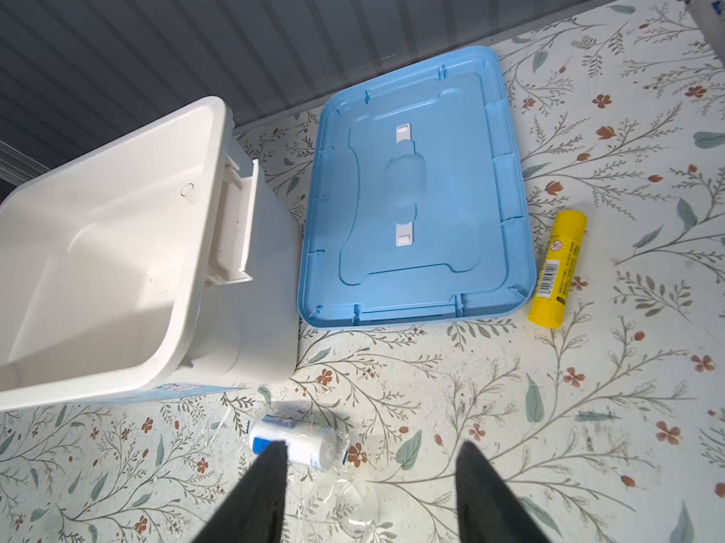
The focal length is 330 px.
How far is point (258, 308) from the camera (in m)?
0.30
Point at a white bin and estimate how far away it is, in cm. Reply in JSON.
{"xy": [126, 294], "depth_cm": 47.4}
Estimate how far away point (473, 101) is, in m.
0.40
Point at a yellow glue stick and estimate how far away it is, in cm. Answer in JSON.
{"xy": [549, 300], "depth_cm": 26.7}
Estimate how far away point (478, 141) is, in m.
0.37
